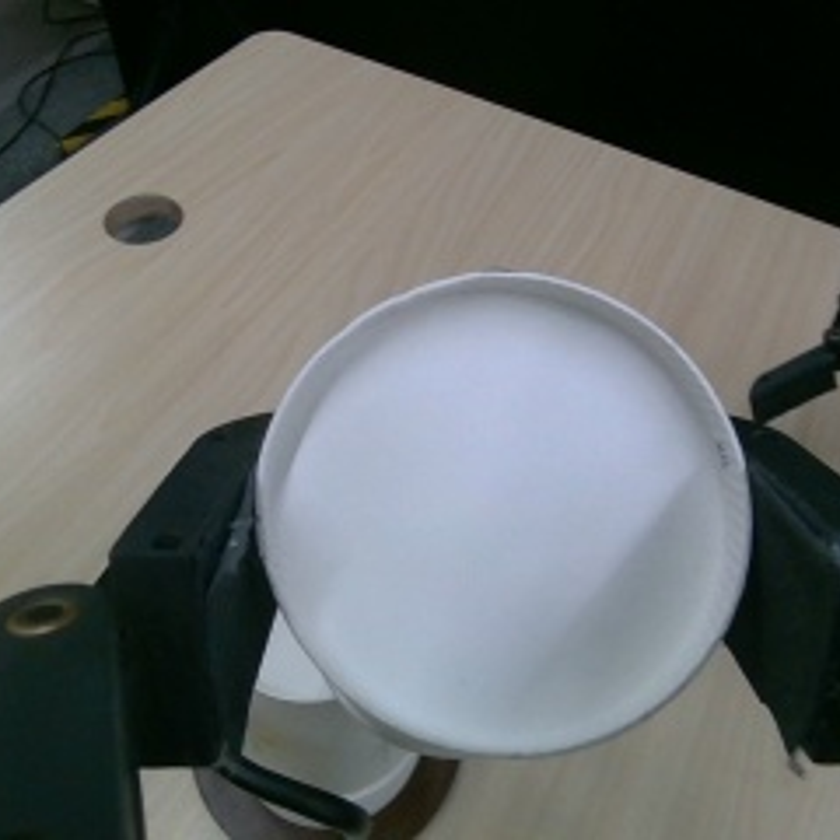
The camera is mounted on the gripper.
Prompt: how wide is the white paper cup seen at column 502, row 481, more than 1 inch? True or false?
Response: True.

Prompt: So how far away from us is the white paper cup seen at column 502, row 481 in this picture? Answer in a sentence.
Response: The range from the camera to the white paper cup seen at column 502, row 481 is 8.5 centimeters.

